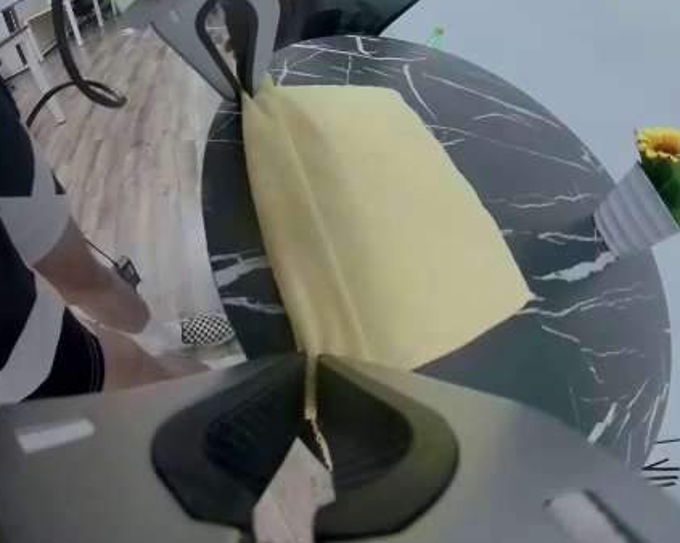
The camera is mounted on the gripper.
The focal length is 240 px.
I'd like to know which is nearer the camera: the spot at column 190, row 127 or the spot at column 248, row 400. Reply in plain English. The spot at column 248, row 400, it seems.
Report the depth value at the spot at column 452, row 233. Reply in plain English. 16.4 centimeters from the camera.
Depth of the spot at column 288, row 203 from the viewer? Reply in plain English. Around 14.4 centimeters.
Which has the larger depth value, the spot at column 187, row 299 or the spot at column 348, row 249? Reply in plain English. The spot at column 187, row 299, by depth.
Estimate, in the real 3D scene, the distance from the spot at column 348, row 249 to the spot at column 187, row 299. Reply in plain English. About 82.4 centimeters.
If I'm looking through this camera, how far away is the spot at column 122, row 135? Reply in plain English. Looks like 93.8 centimeters.
